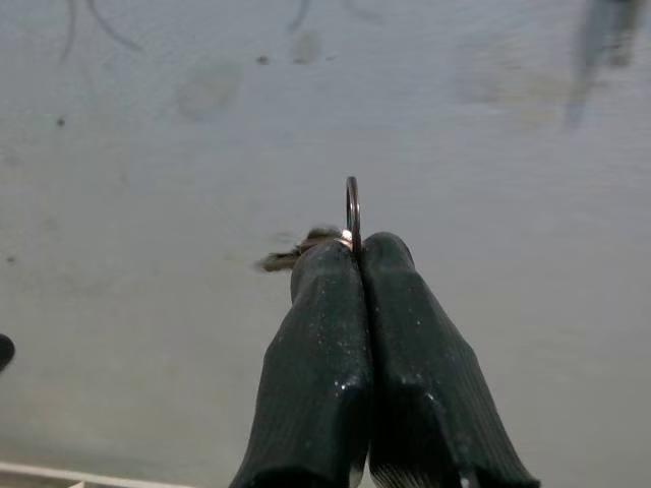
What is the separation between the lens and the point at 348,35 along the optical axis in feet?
1.165

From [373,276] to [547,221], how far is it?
37.6 centimetres

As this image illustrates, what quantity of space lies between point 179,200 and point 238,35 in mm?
193

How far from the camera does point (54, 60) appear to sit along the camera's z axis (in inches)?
16.74

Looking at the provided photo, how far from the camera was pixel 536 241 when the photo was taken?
0.404 m

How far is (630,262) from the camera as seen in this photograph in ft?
1.293

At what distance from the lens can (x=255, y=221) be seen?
0.461 meters

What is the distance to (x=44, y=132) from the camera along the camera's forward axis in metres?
0.470

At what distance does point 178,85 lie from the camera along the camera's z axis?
16.15 inches

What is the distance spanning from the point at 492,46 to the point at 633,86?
113 millimetres

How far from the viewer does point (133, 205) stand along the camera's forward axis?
49.1 centimetres

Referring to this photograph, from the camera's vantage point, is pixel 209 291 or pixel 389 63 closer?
pixel 389 63

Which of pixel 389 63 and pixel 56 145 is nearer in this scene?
pixel 389 63

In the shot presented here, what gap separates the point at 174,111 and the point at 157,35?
7.1cm

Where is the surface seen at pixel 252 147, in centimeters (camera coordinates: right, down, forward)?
(-7.3, -9.2, 42.4)

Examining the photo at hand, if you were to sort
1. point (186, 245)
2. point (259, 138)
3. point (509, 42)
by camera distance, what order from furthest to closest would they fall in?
1. point (186, 245)
2. point (259, 138)
3. point (509, 42)

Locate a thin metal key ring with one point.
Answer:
(352,212)

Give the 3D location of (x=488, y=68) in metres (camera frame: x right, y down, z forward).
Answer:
(0.138, -0.140, 0.342)
